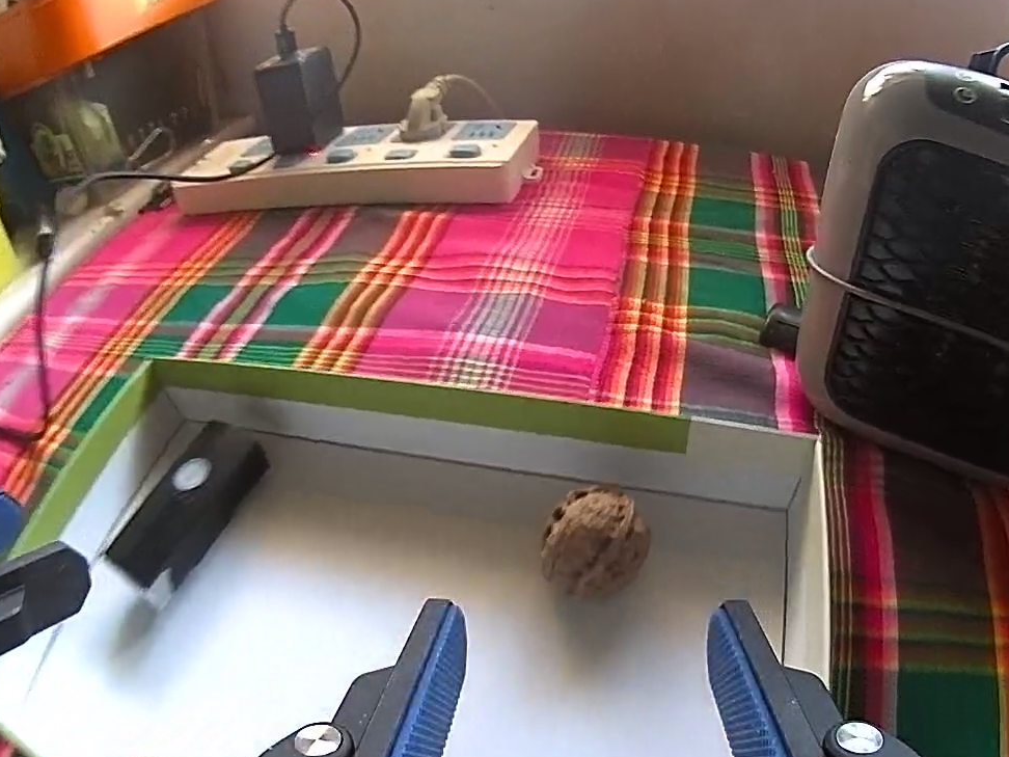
Q: Seen from behind a backlit sign showing this photo, does the grey heater seen at <986, 269> appear to the right or left of the brown walnut seen at <594, 541>?
A: Left.
Q: If the image were rotated 180 degrees, which side of the grey heater seen at <986, 269> would the brown walnut seen at <594, 541> be on, right or left?
A: Right.
